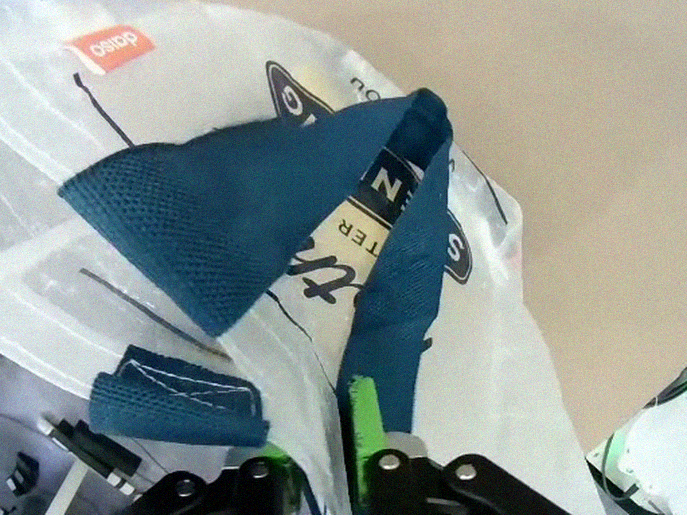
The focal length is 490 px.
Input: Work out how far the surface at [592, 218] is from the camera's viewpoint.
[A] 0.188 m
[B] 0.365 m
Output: B
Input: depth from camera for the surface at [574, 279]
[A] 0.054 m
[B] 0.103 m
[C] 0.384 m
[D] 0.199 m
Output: C
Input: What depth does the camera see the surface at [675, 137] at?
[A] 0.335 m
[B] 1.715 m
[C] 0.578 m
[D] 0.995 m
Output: A
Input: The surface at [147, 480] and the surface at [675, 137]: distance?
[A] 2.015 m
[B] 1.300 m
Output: A
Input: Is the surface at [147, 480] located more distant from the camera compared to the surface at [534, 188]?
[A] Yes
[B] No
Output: A
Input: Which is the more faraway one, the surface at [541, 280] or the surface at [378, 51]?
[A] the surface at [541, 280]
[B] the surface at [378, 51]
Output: A
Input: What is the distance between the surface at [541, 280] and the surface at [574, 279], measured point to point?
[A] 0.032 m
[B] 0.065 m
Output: A
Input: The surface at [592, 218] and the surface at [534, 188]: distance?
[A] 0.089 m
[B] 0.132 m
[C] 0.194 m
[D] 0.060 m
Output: D
